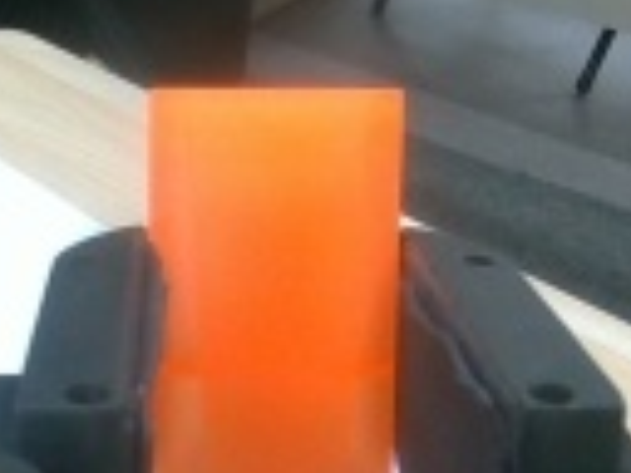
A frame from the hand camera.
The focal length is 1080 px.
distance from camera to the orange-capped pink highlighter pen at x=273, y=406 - 0.085 m
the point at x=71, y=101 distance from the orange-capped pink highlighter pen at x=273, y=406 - 0.430 m
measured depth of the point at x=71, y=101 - 0.494 m
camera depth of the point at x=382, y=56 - 1.912 m
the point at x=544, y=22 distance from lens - 2.007 m
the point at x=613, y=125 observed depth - 1.748 m
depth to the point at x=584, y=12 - 1.467 m
